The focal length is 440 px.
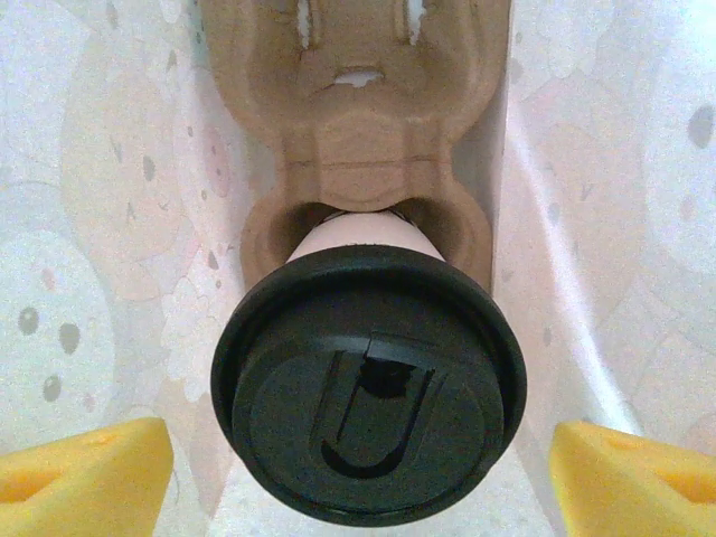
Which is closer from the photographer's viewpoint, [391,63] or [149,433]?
[149,433]

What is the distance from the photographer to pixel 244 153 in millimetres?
208

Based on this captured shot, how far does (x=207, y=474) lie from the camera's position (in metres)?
0.289

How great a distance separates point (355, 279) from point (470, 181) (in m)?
0.124

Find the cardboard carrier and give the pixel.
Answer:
(358, 147)

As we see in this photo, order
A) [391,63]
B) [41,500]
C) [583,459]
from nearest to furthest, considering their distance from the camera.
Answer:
[41,500], [583,459], [391,63]

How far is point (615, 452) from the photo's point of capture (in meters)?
0.074

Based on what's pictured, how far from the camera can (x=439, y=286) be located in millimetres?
113

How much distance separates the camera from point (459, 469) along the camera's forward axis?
0.378 feet

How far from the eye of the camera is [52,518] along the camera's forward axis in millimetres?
60

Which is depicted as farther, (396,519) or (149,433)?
(396,519)

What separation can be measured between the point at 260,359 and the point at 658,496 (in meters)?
0.079

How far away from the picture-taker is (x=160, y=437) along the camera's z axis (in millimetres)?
91

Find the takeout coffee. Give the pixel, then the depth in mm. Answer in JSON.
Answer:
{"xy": [369, 386], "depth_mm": 105}

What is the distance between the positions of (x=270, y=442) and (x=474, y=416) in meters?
0.052

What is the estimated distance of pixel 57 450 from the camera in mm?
75

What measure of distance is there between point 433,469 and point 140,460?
0.233 ft

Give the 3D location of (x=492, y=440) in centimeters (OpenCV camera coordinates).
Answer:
(3.4, 4.3, 11.1)

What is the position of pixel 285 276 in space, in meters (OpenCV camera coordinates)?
(-0.018, 0.001, 0.112)
